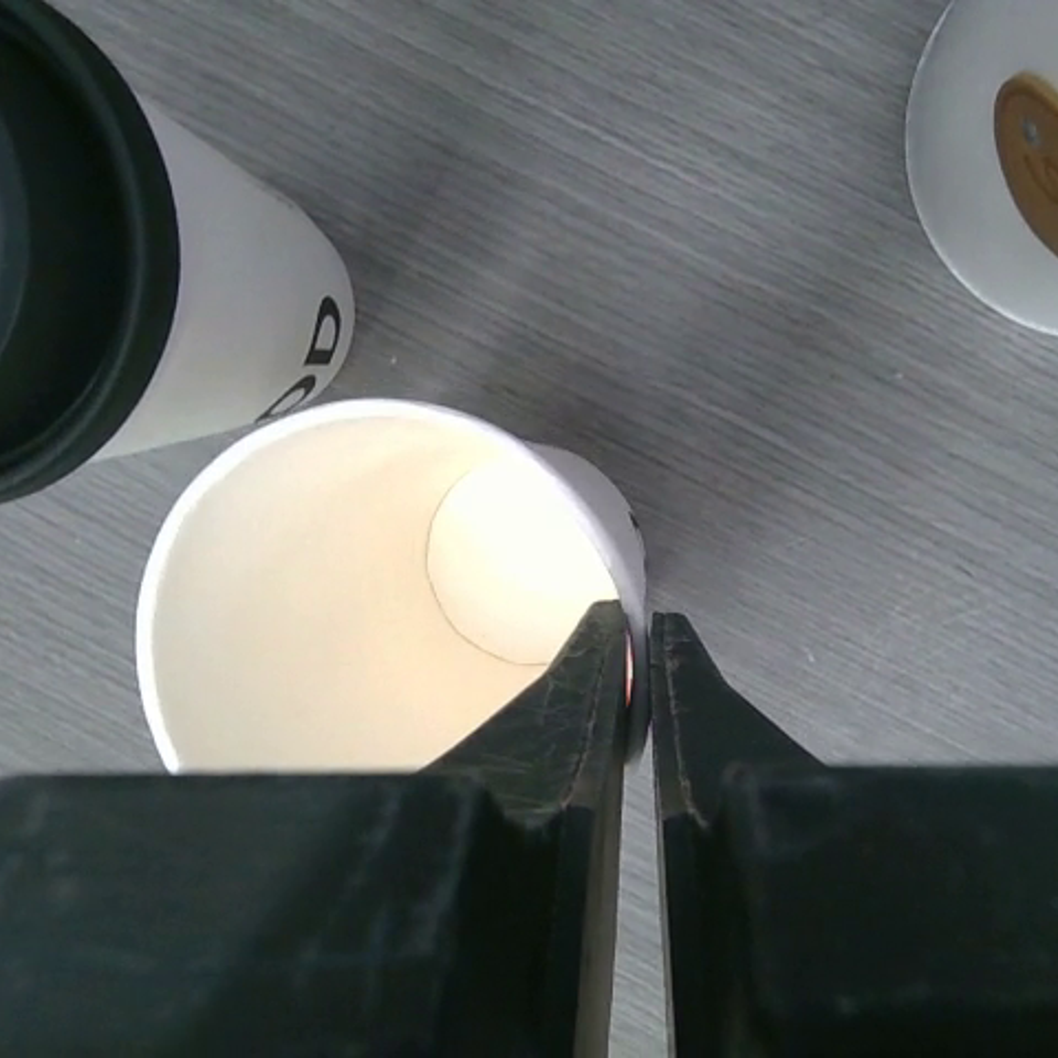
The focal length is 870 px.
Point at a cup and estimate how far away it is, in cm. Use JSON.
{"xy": [375, 567], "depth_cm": 20.2}
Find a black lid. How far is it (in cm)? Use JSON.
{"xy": [58, 197], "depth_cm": 12.9}
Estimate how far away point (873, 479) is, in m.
0.238
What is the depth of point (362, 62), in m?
0.235
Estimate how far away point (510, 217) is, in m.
0.237
